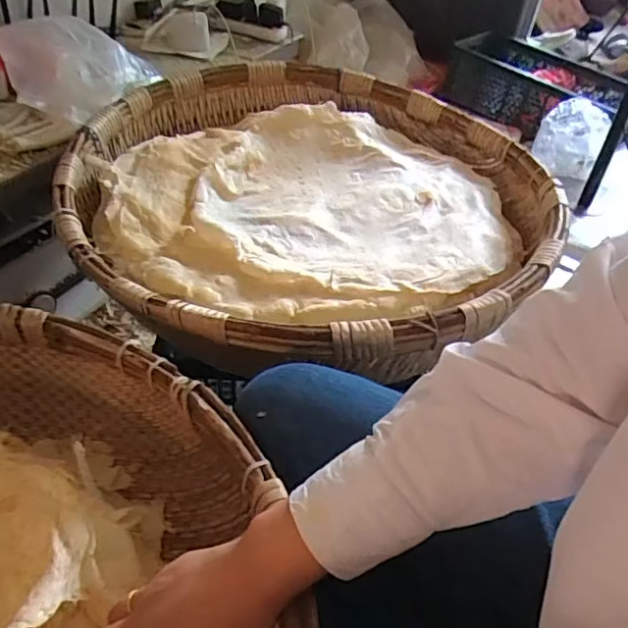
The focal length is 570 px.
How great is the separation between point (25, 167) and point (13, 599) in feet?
1.921

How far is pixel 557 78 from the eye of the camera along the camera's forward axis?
206.5 centimetres

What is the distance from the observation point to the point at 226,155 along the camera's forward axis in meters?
0.852

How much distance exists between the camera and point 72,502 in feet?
1.574

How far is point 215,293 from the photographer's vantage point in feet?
2.091

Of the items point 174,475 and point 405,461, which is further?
point 174,475

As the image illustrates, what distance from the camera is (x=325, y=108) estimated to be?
3.174ft

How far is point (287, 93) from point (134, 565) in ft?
2.920

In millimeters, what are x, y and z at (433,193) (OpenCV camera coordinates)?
(183, -185, 872)

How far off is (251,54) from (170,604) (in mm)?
1205

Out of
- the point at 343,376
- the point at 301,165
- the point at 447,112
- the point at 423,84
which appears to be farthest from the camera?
the point at 423,84

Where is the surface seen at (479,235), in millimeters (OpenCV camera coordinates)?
(229, -108, 788)

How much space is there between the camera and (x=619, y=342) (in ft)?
0.947

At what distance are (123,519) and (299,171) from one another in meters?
0.610

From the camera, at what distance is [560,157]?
5.870 feet

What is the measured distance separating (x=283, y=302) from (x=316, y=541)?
0.333 metres

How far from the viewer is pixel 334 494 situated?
34.7 cm

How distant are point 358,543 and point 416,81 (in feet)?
6.893

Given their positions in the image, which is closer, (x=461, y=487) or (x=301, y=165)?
(x=461, y=487)

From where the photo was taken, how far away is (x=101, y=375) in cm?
58.6

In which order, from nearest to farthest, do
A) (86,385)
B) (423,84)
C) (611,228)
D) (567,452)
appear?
1. (567,452)
2. (86,385)
3. (611,228)
4. (423,84)

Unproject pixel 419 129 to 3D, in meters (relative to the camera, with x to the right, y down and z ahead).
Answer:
(0.198, -0.347, 1.064)
